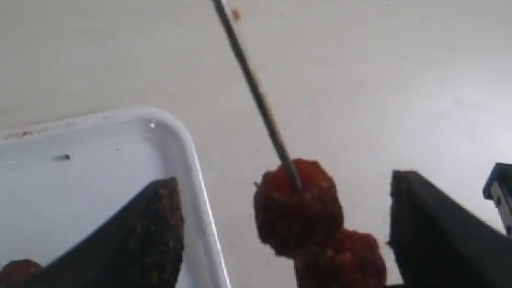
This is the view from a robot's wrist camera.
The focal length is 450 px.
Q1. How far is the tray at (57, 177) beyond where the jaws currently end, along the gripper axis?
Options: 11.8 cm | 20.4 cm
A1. 11.8 cm

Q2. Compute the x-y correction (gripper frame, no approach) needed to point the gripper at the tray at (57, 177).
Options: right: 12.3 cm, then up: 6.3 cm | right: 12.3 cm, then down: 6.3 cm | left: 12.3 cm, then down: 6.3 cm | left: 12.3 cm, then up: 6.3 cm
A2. left: 12.3 cm, then down: 6.3 cm

